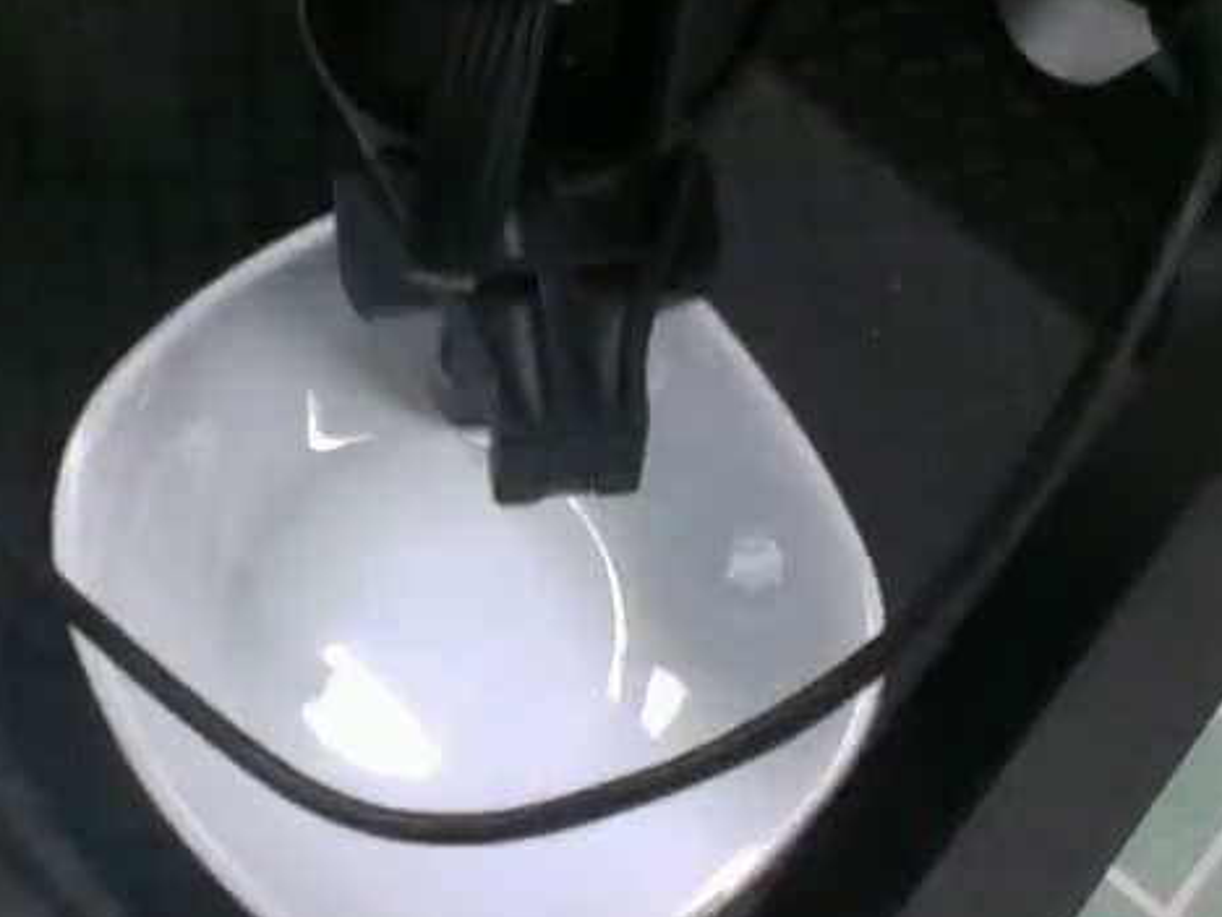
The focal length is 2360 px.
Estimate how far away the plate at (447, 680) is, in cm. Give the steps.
Real size: about 12.2 cm
Edge pixels: (158, 806), (774, 388)
Apparent size = sqrt((774 - 158)^2 + (806 - 388)^2) = 744 px
Distance = focal length * real size / apparent size = 2360 * 12.2 / 744 = 38.7 cm
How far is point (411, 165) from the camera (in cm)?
29.7
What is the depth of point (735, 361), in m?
0.391
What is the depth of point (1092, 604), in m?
0.412
